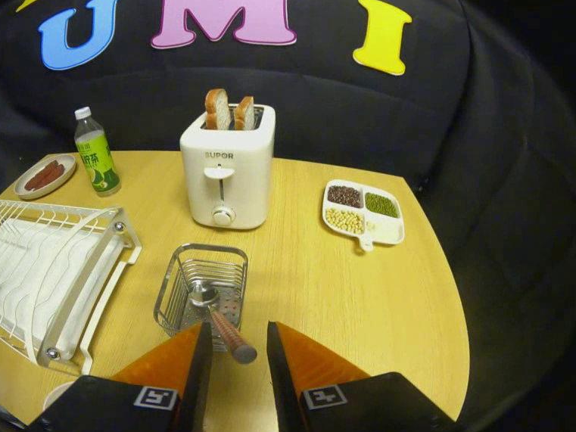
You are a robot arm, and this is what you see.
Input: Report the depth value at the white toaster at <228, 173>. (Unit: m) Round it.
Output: I'd say 0.30 m.
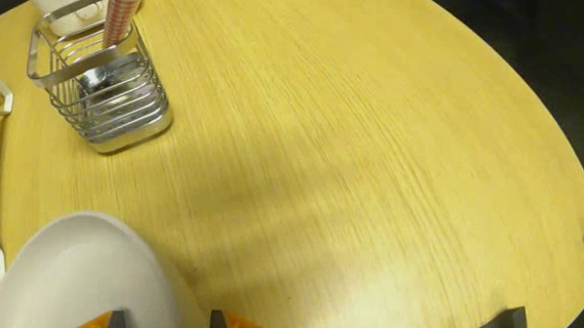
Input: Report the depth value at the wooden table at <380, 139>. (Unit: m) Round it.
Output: I'd say 0.24 m.
